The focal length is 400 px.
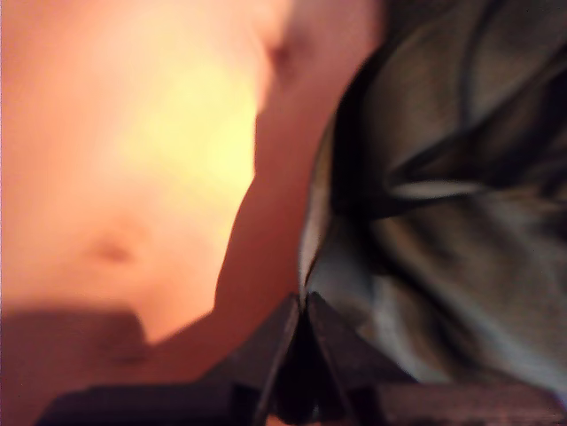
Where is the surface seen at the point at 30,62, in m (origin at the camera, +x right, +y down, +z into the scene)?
(-0.139, -0.084, 0.213)

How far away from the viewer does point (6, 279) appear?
0.202 metres

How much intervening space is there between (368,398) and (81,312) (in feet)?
0.620

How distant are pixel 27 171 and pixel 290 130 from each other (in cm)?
14.0

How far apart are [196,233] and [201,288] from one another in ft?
0.097

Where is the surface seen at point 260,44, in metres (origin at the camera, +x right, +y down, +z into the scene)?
(-0.019, -0.102, 0.232)

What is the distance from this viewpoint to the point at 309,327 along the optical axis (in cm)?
11.3

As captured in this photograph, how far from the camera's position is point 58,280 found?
0.205 m

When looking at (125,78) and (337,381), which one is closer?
(337,381)

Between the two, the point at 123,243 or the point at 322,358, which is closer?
the point at 322,358

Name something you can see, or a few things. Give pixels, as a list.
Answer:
- cloth [442, 223]

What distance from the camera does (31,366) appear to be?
200 millimetres

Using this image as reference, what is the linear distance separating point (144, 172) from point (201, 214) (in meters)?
0.037

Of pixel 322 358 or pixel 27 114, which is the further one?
pixel 27 114

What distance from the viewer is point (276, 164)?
0.745 feet

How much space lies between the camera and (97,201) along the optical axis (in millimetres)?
211

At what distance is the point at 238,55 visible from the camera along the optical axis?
0.753 feet

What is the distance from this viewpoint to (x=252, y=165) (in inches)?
8.85
